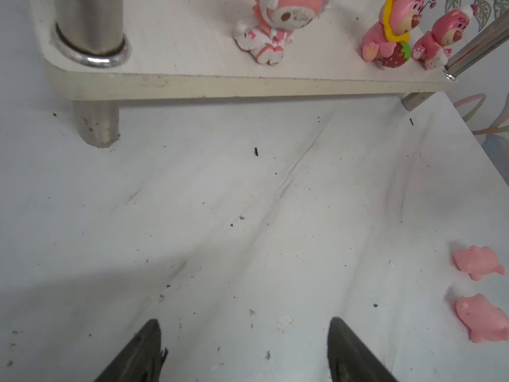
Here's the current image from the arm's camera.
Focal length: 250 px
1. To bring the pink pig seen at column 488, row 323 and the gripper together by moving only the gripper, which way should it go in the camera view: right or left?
Right.
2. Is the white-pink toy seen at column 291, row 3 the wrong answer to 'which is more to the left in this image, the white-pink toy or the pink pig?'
No.
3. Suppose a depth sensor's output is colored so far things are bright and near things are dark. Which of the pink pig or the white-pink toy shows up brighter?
The pink pig.
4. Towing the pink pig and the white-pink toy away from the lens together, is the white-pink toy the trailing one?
Yes.
